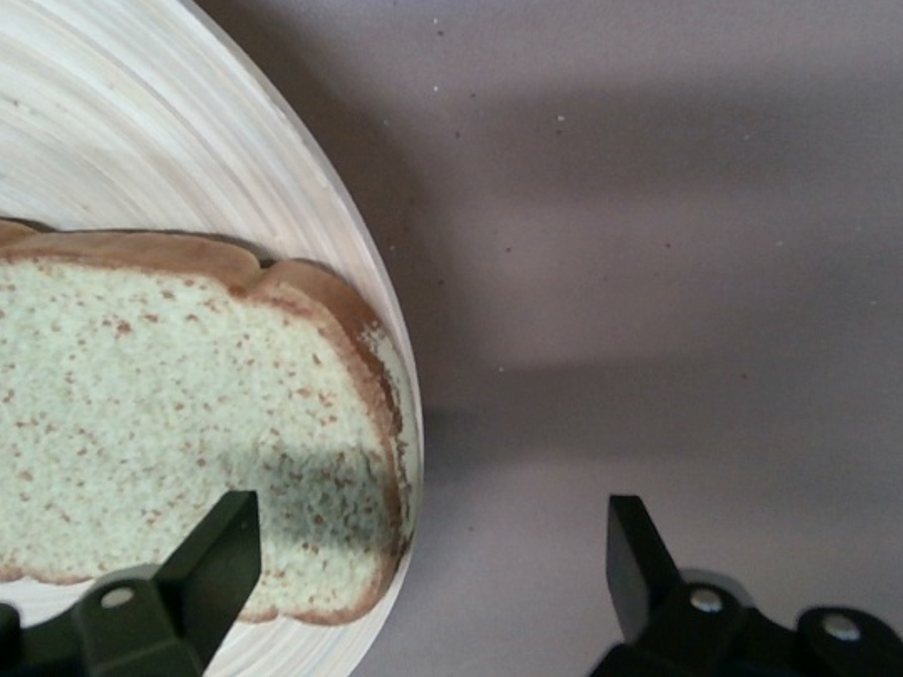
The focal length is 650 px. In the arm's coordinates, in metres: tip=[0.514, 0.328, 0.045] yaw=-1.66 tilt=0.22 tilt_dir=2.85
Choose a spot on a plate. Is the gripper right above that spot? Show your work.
Plate: at (103, 106)
Spot straight below the gripper: (451, 423)
Offset right in the picture ≈ -0.075 m
Offset up in the picture ≈ 0.100 m
Picture right, in the arm's axes = (cos(yaw), sin(yaw)) = (cos(-1.66), sin(-1.66)) = (-0.089, -0.996)
Picture up, in the arm's axes = (-sin(yaw), cos(yaw)) = (0.996, -0.089)
Move = offset right × picture right + offset up × picture up = -0.075 × (-0.089, -0.996) + 0.100 × (0.996, -0.089) = (0.106, 0.066) m
New position = tip + move = (0.514, 0.328) + (0.106, 0.066) = (0.620, 0.394) m
Length of the move = √(0.106² + 0.066²) = 0.125 m
Lined up (within 0.02 m)? 0.125 ≥ 0.02, so no
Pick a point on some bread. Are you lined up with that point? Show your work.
Bread: at (133, 376)
Spot straight below the gripper: (451, 423)
Offset right in the picture ≈ -0.074 m
Offset up in the picture ≈ 0.037 m
Picture right, in the arm's axes = (cos(yaw), sin(yaw)) = (cos(-1.66), sin(-1.66)) = (-0.089, -0.996)
Picture up, in the arm's axes = (-sin(yaw), cos(yaw)) = (0.996, -0.089)
Move = offset right × picture right + offset up × picture up = -0.074 × (-0.089, -0.996) + 0.037 × (0.996, -0.089) = (0.043, 0.070) m
New position = tip + move = (0.514, 0.328) + (0.043, 0.070) = (0.557, 0.398) m
Length of the move = √(0.043² + 0.070²) = 0.082 m
Lined up (within 0.02 m)? 0.082 ≥ 0.02, so no
